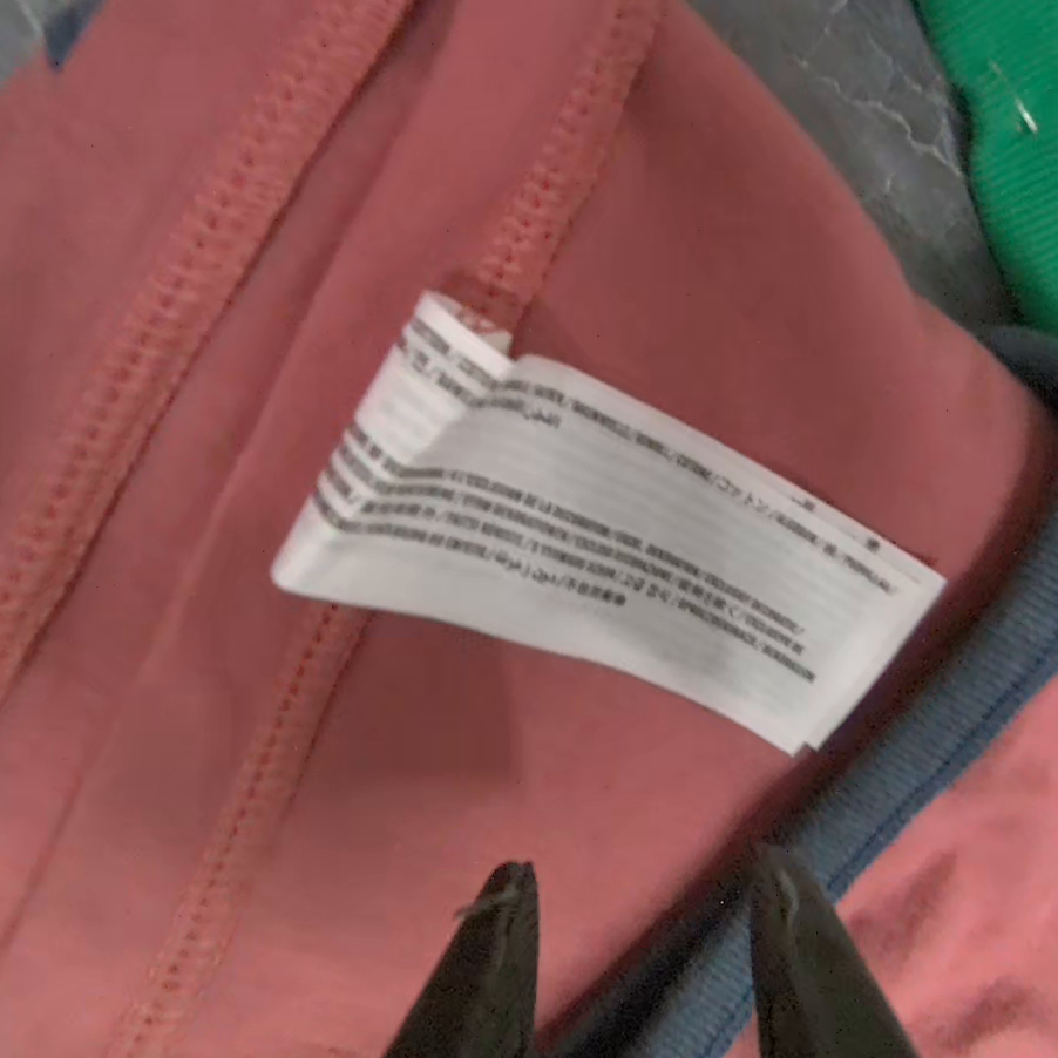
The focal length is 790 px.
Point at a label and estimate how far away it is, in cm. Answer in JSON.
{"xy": [520, 509], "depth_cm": 9.1}
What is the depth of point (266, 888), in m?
0.10
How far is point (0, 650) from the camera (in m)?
0.08
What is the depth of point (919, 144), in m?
0.13
